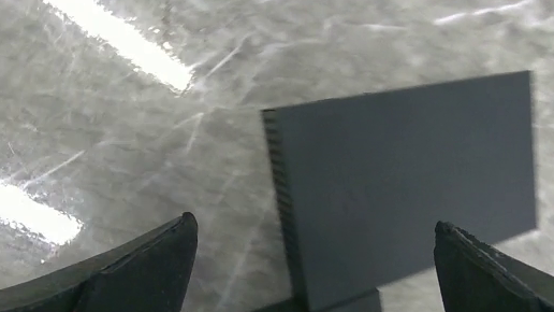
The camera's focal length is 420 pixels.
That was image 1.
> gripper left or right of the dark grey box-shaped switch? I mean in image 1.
Left
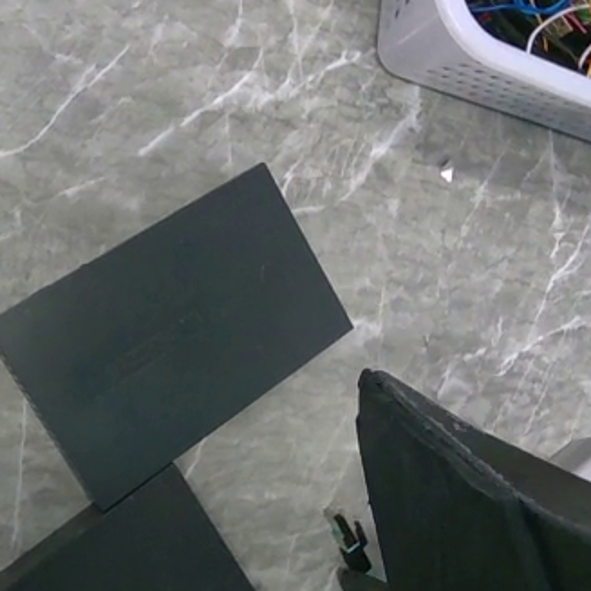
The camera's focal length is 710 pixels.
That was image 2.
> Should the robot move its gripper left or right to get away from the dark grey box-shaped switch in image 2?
Right
